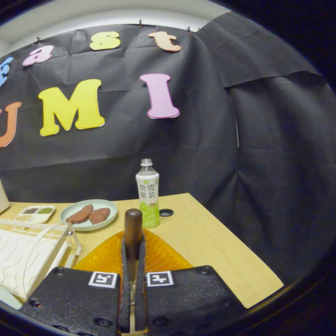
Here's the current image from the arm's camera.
Tell me the distance between the camera and the amber plate near (x=115, y=257). (Unit: inches) Roughly is fine.
3
Tell me the distance between the camera and the small divided tray near (x=36, y=213). (Unit: inches) Roughly is fine.
15
Tell me the distance between the camera and the spoon near (x=133, y=233). (Unit: inches) Roughly is fine.
4
Tell me the distance between the camera and pixel (x=28, y=143). (Unit: inches) Roughly is fine.
20
